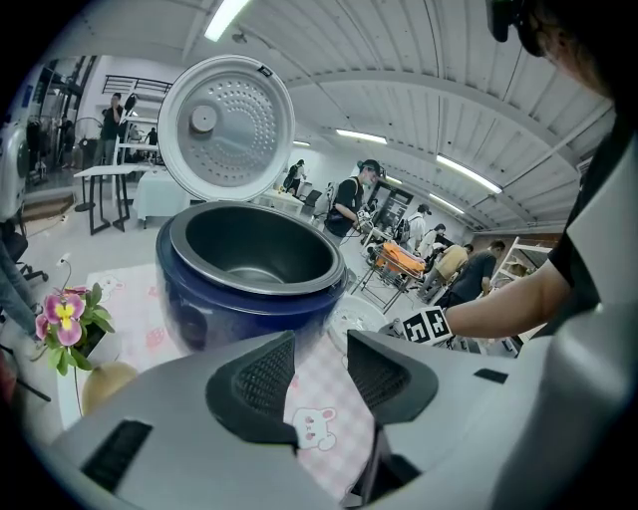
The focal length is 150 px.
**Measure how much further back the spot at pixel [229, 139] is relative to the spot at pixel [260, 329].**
9.2 cm

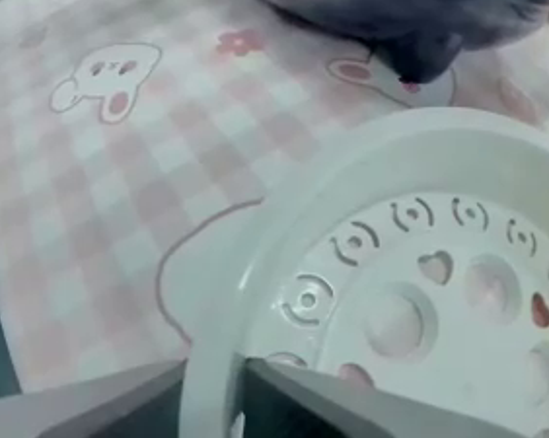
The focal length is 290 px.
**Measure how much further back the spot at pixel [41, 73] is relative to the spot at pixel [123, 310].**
6.7 cm

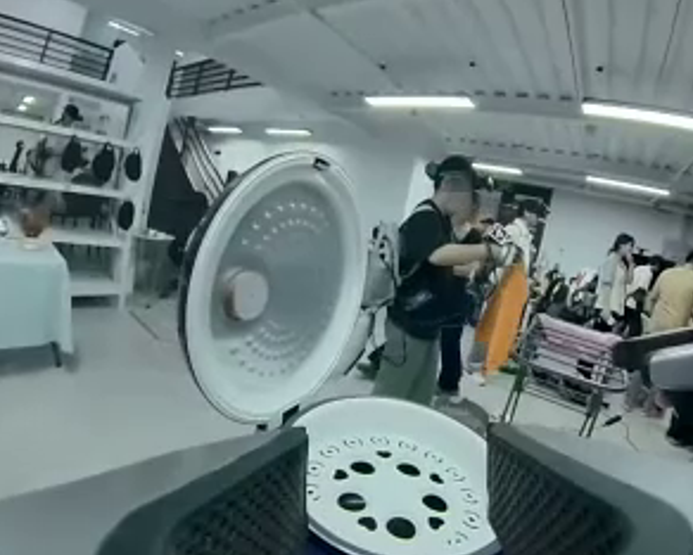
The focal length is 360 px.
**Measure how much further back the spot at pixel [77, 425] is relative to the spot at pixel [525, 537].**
142.9 cm

